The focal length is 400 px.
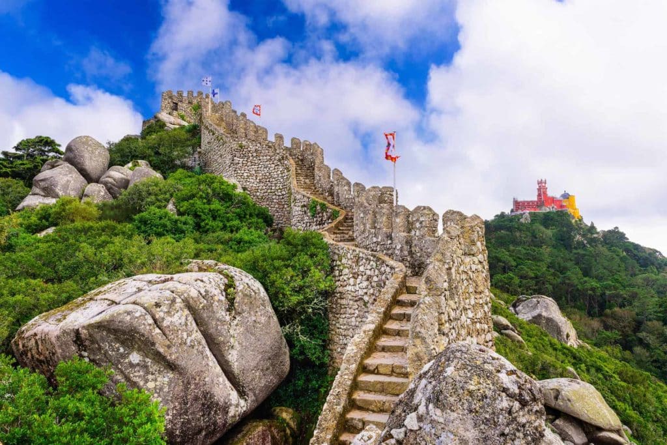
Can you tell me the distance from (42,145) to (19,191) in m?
5.32

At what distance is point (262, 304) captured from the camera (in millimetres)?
9266

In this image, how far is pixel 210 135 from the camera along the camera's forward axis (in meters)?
26.6

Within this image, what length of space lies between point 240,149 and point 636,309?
1306 inches

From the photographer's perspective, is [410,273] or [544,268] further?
[544,268]

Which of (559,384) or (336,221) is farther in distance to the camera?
(336,221)

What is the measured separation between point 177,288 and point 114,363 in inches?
67.5

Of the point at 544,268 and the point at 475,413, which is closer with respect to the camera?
the point at 475,413

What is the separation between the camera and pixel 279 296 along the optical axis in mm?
10664

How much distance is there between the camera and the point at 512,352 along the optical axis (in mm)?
13984

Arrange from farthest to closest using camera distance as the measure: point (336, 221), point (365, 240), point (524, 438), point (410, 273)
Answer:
1. point (336, 221)
2. point (365, 240)
3. point (410, 273)
4. point (524, 438)

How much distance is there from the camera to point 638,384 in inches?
701

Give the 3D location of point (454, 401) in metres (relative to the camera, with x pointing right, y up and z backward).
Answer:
(0.66, -0.97, -2.15)

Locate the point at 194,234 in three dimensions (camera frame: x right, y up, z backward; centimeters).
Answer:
(-551, -49, -1567)

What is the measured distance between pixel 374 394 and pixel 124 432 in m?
3.36

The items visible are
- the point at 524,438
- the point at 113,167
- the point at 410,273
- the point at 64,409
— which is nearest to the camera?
the point at 524,438

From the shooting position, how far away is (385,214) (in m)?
10.1

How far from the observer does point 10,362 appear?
651 cm

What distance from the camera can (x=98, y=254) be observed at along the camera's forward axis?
11.4 m

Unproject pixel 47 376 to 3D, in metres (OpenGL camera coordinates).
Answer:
(-4.86, -2.61, -6.71)

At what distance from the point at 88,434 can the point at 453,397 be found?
4914mm

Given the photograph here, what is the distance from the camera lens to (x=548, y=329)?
76.5 feet

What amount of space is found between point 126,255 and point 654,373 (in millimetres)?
31453
